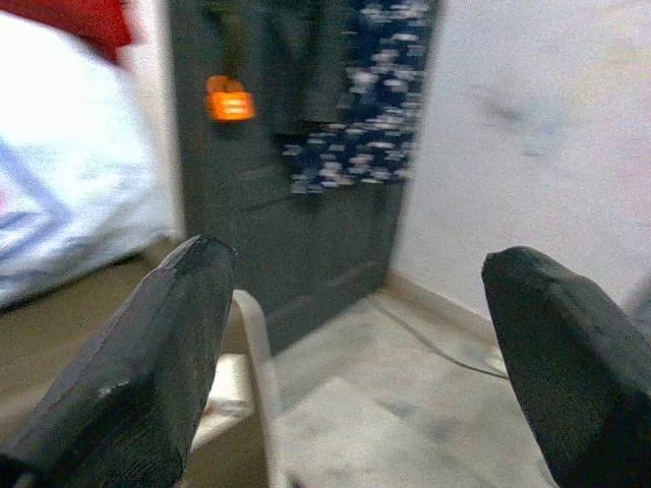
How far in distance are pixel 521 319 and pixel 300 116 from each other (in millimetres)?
750

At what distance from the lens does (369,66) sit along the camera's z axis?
91.3cm

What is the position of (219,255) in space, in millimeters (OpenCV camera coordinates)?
(-23, 3, 89)

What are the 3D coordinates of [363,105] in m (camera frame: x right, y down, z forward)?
(0.085, -0.310, 0.946)

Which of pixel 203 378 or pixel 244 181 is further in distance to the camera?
pixel 244 181

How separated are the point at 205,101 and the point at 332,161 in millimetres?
311

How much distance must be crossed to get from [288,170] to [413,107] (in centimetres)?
34.5

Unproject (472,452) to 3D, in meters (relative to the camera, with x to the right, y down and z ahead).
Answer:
(0.334, 0.484, 0.949)

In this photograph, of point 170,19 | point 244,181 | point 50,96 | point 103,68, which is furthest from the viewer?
point 244,181

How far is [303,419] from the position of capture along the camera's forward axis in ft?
3.229

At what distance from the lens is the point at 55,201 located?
0.284m

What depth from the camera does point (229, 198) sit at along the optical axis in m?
0.844

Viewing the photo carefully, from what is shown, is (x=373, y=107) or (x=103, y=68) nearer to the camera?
(x=103, y=68)

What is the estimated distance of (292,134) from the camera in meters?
0.855

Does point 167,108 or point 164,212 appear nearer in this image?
point 164,212

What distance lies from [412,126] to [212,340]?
101.1 cm

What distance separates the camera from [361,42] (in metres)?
0.877

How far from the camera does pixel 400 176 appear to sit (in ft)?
3.468

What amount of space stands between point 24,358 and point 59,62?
0.719ft

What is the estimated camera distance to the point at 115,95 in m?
0.347

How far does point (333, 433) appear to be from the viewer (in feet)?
3.142

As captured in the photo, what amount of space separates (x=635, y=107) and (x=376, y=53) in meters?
0.577

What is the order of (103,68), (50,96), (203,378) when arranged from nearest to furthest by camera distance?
1. (203,378)
2. (50,96)
3. (103,68)
